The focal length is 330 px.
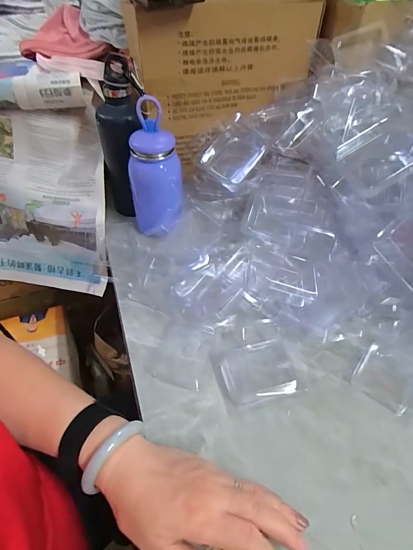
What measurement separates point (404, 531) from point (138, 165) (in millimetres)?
481

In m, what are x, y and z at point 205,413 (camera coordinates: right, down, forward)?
(-0.001, 0.145, 0.342)

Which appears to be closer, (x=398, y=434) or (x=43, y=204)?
(x=398, y=434)

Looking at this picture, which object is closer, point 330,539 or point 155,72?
point 330,539

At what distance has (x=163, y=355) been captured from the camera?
38.6 centimetres

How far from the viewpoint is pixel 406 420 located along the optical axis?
34.3cm

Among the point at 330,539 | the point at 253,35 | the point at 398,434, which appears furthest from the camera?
the point at 253,35

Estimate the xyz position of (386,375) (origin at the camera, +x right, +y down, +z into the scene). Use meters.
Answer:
(0.204, 0.114, 0.371)

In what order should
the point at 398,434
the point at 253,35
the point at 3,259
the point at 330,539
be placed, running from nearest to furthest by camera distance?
1. the point at 330,539
2. the point at 398,434
3. the point at 253,35
4. the point at 3,259

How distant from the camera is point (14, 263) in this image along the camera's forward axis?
1.937ft

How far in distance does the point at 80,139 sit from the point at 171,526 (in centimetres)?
54.6

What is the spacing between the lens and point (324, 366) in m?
0.38

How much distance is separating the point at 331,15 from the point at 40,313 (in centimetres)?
80.1

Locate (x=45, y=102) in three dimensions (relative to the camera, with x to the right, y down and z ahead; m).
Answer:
(-0.231, -0.248, 0.470)

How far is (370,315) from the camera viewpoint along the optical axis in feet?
1.37

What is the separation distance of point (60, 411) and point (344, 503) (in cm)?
26.9

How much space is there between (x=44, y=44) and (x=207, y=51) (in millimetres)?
312

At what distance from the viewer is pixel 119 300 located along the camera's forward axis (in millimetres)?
439

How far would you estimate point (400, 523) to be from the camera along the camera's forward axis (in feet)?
0.93

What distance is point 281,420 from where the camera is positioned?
1.101 feet

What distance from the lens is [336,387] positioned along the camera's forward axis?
365mm

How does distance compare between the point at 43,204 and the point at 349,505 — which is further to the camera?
the point at 43,204

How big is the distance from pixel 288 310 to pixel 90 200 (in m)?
0.35
